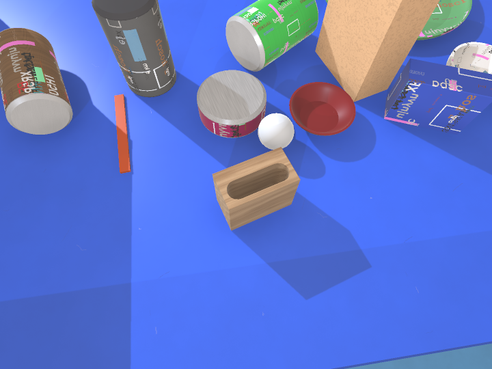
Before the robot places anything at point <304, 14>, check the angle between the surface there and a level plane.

54°

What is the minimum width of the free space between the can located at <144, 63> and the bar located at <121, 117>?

0.4 in

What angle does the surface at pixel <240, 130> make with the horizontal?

90°

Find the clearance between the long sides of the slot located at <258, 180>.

0.8 in

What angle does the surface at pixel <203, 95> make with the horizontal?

0°

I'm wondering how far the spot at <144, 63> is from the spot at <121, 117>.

3.0 in

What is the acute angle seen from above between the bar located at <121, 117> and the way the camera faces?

15°

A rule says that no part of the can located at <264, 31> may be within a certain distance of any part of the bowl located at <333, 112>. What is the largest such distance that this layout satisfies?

2.1 in

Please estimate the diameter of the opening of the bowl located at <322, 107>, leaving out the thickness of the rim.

3.0 in

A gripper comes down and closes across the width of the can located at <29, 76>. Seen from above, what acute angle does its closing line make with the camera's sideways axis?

27°

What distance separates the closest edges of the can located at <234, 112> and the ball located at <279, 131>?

0.2 in

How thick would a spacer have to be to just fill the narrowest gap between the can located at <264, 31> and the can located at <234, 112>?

0.8 in

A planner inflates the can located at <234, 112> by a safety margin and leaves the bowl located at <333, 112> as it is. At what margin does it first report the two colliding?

1.1 in

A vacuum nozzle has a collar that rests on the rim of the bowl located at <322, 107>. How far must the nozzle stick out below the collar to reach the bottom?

0.7 in

